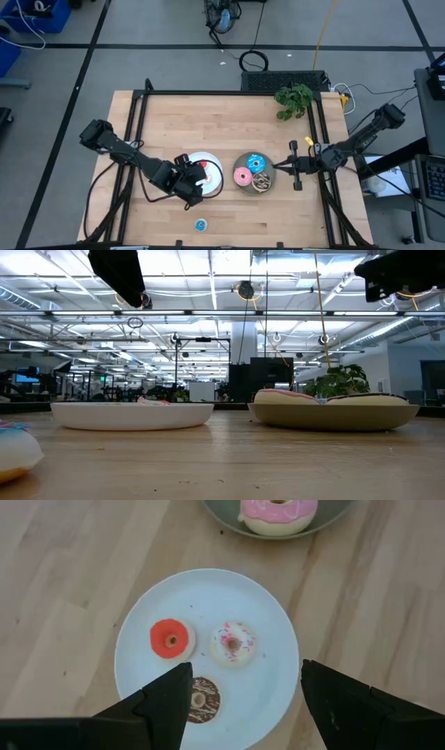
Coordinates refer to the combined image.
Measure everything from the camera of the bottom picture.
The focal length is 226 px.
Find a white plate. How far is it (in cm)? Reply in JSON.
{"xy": [139, 632], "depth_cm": 26.1}
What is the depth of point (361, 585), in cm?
26.3
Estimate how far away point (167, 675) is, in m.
0.086
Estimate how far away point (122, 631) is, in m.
0.257
